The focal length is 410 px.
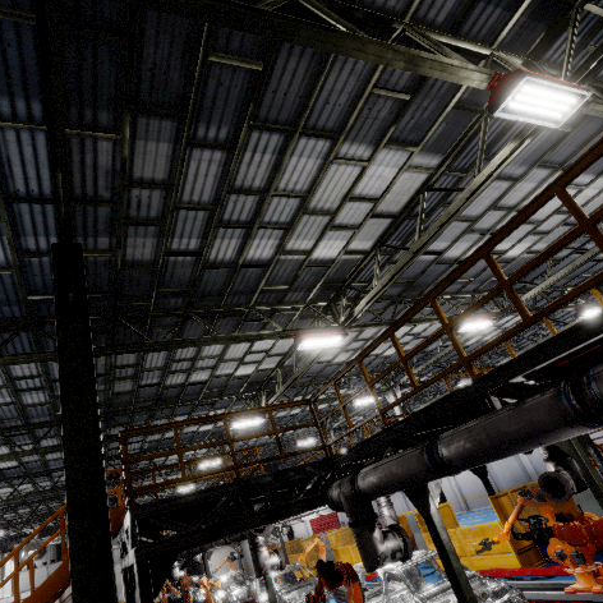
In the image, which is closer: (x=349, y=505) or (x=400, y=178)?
(x=349, y=505)

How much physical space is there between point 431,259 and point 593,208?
5.32m

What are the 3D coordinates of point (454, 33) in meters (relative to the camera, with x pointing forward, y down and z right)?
(6.90, -4.14, 2.32)

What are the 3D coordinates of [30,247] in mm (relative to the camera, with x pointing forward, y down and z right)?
(7468, -1041, -5250)

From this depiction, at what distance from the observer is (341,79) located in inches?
273

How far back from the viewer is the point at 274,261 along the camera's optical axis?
34.3 feet

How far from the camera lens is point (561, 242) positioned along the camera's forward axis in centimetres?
451

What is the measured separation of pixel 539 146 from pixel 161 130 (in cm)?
858

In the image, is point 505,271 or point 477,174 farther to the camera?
point 505,271

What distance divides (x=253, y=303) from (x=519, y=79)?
315 inches

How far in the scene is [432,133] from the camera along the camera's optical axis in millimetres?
8587

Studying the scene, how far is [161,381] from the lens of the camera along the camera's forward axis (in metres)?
14.8

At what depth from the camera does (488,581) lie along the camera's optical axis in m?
8.57

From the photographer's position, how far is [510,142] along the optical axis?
8124 mm

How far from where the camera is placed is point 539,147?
33.8 feet

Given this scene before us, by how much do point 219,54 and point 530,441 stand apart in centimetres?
618

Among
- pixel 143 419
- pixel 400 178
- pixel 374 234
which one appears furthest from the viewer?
pixel 143 419

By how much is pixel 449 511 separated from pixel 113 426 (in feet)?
49.5

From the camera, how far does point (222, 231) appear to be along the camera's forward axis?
29.5 ft

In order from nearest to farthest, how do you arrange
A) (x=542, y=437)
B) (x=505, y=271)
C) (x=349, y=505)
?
1. (x=542, y=437)
2. (x=349, y=505)
3. (x=505, y=271)

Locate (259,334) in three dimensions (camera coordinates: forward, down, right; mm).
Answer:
(11562, 954, -1233)

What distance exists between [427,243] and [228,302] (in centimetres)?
543

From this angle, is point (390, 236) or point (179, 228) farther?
point (390, 236)
